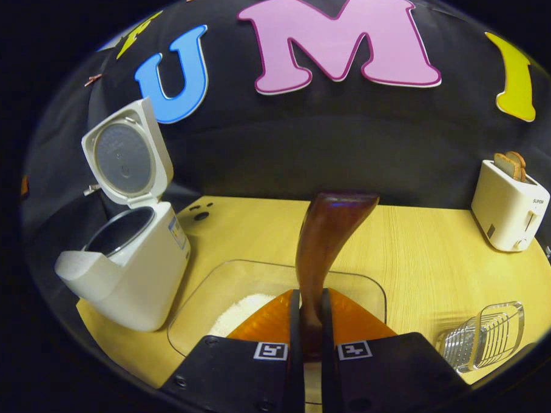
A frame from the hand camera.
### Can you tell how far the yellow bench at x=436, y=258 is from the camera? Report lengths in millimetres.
Roughly 256 mm.

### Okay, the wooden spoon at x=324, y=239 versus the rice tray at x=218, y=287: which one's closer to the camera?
The wooden spoon.

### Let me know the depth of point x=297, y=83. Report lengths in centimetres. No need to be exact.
Roughly 30 cm.

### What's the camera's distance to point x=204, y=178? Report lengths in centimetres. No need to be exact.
Roughly 60 cm.

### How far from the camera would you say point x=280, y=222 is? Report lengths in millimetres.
Roughly 493 mm.

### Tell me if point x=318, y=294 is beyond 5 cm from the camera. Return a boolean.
True

